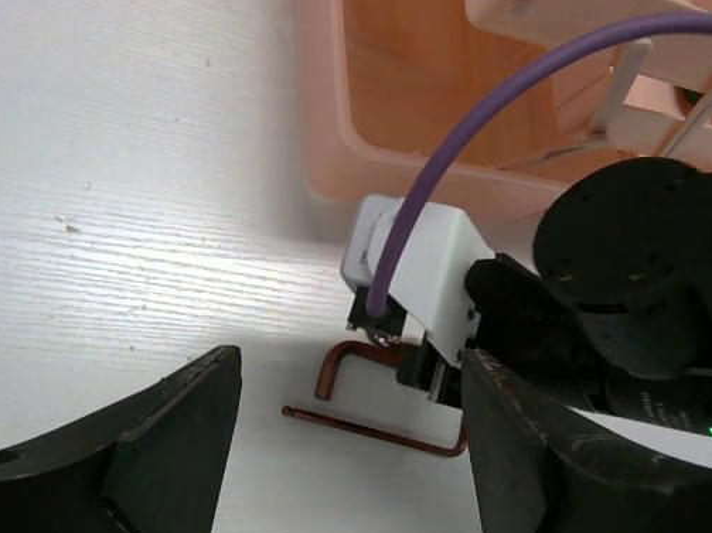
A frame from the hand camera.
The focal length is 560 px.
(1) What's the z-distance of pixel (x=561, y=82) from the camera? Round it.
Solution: 0.34 m
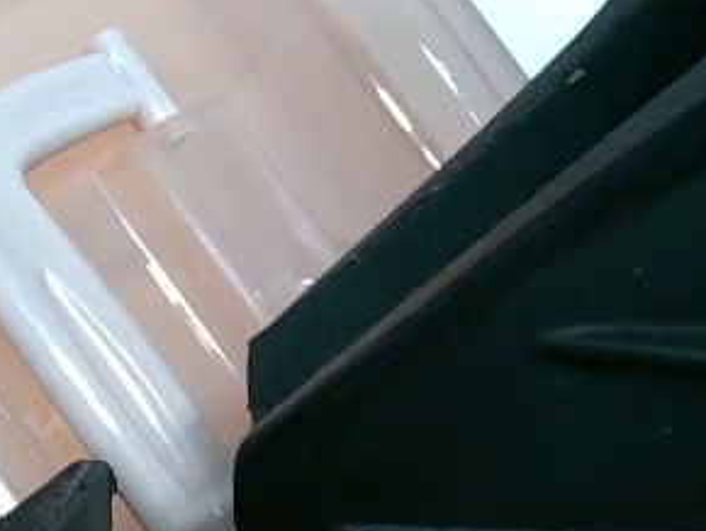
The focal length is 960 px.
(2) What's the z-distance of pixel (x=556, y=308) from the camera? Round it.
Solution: 0.09 m
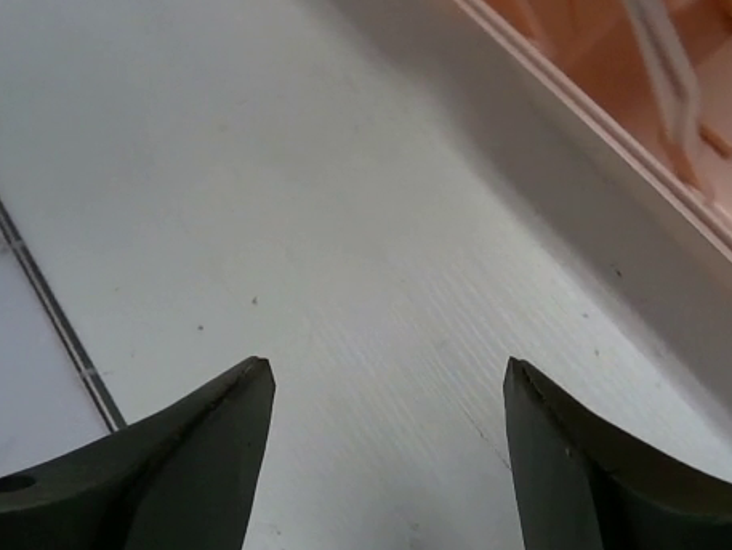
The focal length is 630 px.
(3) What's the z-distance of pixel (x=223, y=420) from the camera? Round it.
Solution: 0.11 m
